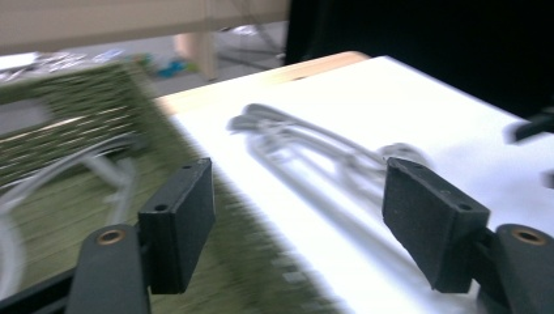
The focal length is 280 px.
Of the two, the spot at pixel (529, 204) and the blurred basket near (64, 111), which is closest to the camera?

the blurred basket near (64, 111)

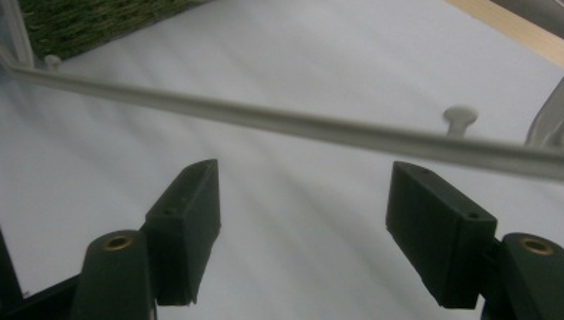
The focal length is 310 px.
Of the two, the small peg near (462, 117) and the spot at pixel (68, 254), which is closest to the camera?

the spot at pixel (68, 254)

